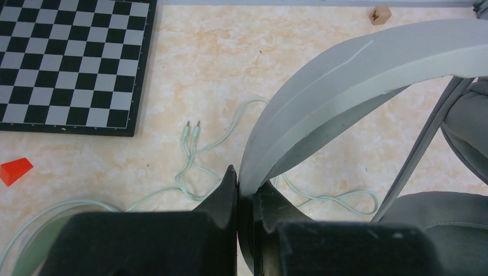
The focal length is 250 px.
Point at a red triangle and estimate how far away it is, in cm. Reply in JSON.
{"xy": [14, 169], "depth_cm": 42.6}
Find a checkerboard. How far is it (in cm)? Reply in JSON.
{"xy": [75, 42], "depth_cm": 49.1}
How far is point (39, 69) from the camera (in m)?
0.469
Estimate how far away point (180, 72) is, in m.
0.514
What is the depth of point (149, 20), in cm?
52.2
